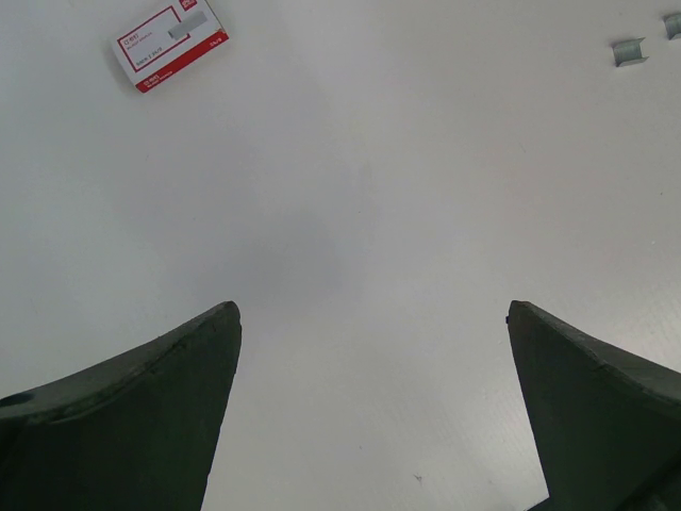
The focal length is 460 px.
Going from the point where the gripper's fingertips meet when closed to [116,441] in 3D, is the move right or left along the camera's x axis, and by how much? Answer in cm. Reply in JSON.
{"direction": "left", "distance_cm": 5.0}

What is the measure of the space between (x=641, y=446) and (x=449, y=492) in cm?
23.6

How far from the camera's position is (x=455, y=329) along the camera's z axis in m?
0.281

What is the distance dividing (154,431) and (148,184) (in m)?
0.253

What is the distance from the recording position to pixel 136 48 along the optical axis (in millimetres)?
308

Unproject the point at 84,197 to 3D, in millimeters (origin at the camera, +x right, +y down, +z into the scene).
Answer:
(-172, -39, 324)

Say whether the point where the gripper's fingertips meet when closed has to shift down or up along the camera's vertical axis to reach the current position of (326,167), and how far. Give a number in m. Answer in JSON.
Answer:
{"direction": "up", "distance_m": 0.075}

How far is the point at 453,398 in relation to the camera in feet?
0.915

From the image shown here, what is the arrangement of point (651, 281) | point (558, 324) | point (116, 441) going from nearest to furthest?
point (116, 441), point (558, 324), point (651, 281)

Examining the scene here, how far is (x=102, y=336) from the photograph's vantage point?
318mm

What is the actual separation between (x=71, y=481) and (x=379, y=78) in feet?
0.908

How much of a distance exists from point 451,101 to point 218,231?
0.172m

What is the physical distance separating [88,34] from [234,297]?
208 millimetres

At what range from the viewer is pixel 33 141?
33.2 centimetres

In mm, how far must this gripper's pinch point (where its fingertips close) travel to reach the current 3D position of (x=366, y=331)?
144

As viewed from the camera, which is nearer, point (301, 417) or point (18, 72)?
point (301, 417)

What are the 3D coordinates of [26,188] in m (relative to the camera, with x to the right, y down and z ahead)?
(-0.214, -0.045, 0.331)

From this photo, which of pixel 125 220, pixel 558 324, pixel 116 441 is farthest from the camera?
pixel 125 220

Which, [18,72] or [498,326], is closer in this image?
[498,326]

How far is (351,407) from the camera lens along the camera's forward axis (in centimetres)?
28.9

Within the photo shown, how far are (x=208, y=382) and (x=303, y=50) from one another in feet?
0.811

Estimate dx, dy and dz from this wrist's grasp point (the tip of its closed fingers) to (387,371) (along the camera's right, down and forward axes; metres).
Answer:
(0.019, 0.054, 0.138)

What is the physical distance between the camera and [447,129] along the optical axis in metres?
0.288

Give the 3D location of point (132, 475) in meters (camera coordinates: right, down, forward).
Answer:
(-0.039, 0.041, 0.088)

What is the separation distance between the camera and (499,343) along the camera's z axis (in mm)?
276

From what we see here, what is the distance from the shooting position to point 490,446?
10.78 inches

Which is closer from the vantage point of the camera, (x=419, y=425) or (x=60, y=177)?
(x=419, y=425)
